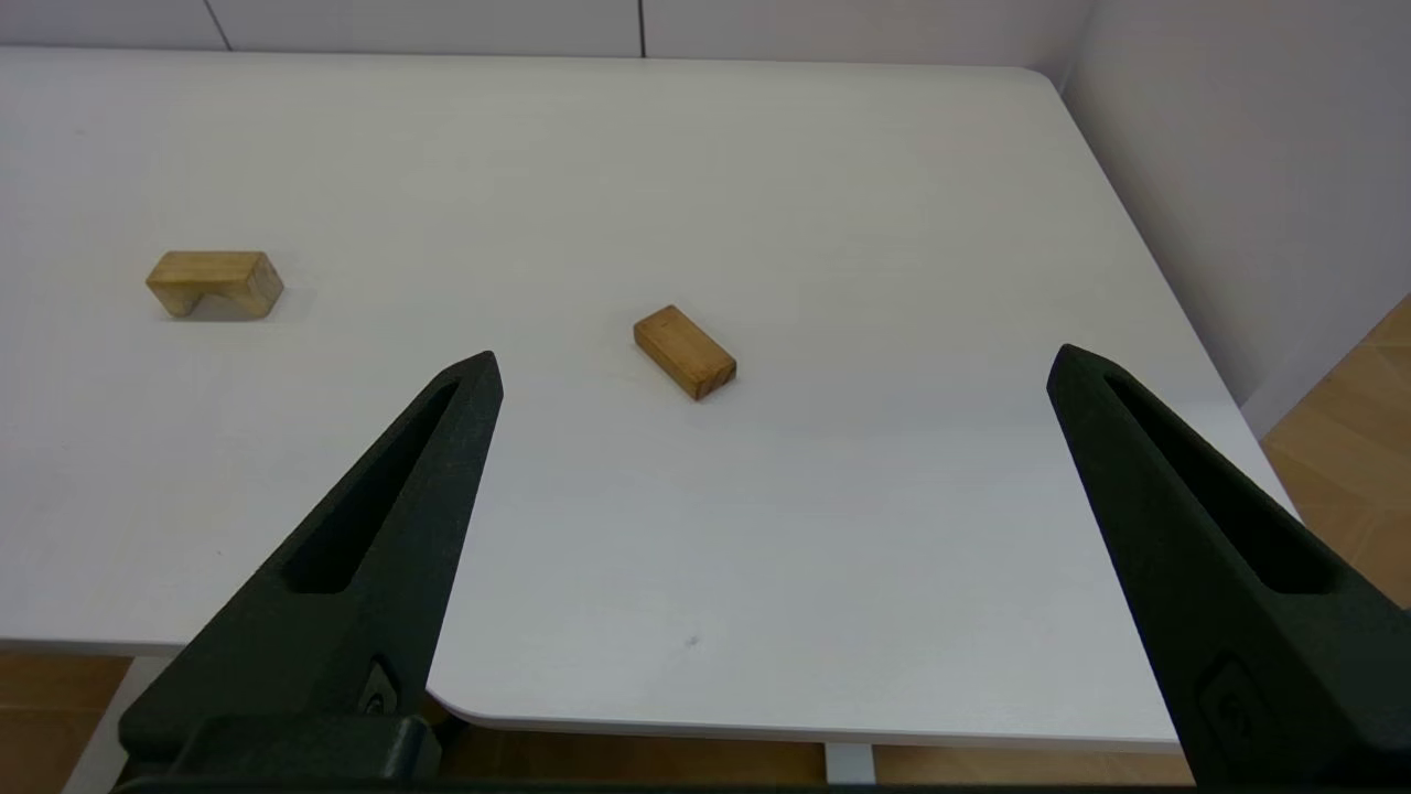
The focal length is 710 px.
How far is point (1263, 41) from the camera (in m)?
0.41
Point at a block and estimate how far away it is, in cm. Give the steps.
Location: (678, 345)
Edges: (664, 371), (703, 331)
Apparent size = sqrt((703 - 664)**2 + (371 - 331)**2) = 56 px
Real size ~ 3.1 cm
Distance from the camera = focal length * real size / apparent size = 710 * 3.1 / 56 = 39.3 cm
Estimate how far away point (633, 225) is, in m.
0.50
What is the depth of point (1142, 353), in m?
0.42
